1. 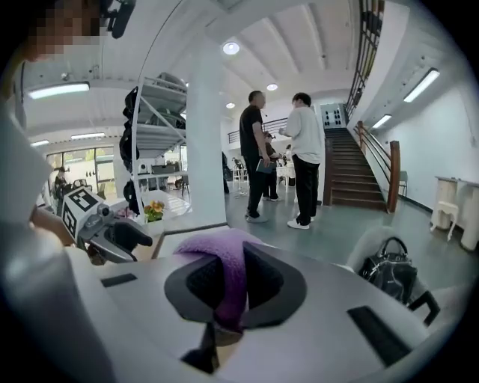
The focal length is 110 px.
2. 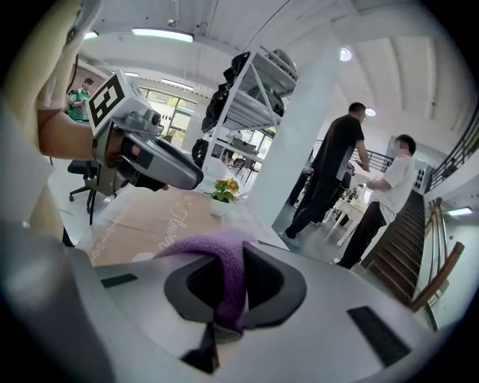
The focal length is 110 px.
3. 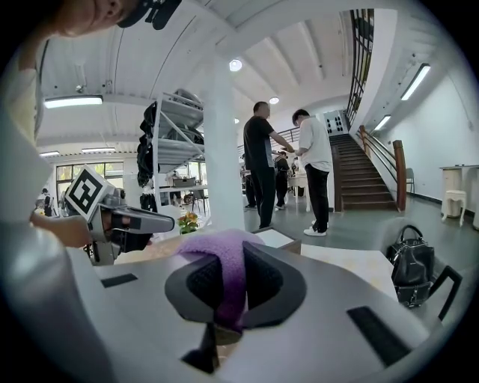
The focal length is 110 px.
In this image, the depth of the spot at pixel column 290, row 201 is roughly 3.17 metres.
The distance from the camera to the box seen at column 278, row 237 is 0.28 metres.
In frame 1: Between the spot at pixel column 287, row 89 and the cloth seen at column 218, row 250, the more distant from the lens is the spot at pixel column 287, row 89.
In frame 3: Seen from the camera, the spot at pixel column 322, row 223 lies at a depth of 1.13 metres.
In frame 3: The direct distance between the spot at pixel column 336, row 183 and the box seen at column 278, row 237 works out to 2.33 metres.
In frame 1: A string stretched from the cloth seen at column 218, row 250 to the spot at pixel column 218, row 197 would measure 0.99 metres.
